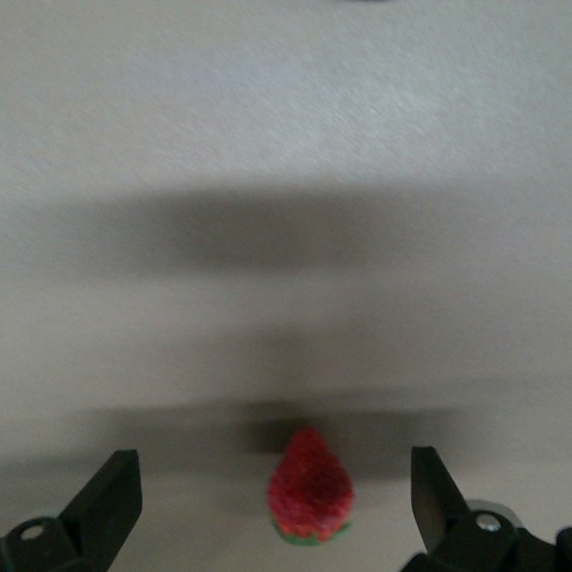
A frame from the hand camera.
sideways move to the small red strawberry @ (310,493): Right: 1.2cm.
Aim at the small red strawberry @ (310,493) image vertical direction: Down.
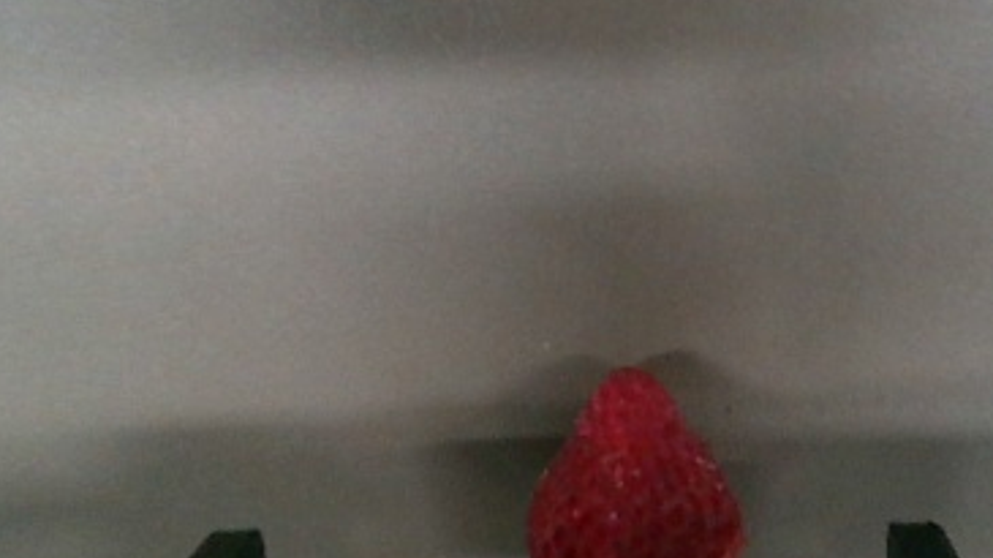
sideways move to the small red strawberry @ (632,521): Right: 0.8cm.
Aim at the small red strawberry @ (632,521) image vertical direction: Up.
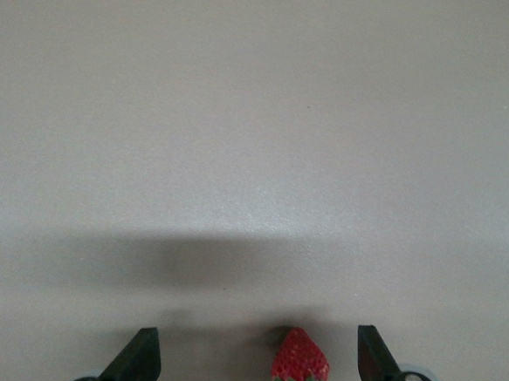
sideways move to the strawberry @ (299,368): Right: 2.0cm.
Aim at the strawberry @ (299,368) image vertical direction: Down.
